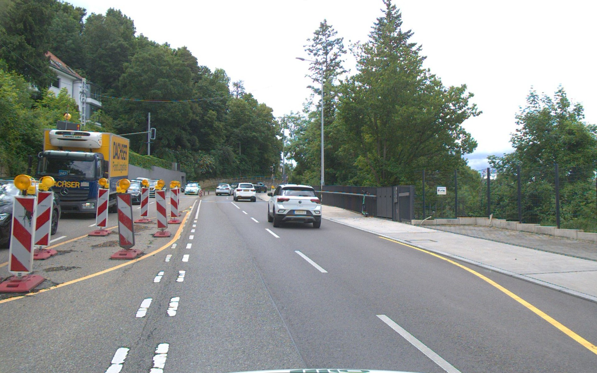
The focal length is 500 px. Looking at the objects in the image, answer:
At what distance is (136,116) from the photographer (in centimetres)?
7819

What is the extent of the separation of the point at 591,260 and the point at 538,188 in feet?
33.5

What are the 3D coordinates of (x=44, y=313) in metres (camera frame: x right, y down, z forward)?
(-3.05, 1.46, 5.92)

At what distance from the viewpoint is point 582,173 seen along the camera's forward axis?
65.9 feet

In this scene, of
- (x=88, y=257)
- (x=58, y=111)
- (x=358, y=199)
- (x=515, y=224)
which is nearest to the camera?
(x=88, y=257)

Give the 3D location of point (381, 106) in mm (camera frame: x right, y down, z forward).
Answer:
(3881, -3674, 24972)

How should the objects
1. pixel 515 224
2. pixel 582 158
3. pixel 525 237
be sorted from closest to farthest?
pixel 525 237, pixel 515 224, pixel 582 158

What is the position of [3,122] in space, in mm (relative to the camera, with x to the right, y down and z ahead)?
(-13231, -2570, 22148)

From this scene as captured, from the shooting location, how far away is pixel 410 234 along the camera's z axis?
16.5 m

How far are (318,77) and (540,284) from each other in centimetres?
4333

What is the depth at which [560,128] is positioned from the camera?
2100cm

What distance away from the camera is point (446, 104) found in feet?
78.3

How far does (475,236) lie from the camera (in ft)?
52.2

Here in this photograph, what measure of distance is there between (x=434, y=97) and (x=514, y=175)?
5.37m

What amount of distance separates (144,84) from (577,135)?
6791 centimetres

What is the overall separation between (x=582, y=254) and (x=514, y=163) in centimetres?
1028

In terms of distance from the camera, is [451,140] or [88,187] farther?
[451,140]

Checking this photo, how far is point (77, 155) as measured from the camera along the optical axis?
19462 millimetres

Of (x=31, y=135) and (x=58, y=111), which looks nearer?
(x=31, y=135)

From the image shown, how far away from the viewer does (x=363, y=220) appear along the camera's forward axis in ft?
73.7

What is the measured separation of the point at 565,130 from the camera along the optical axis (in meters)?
20.7

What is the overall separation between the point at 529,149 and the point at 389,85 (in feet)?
25.4
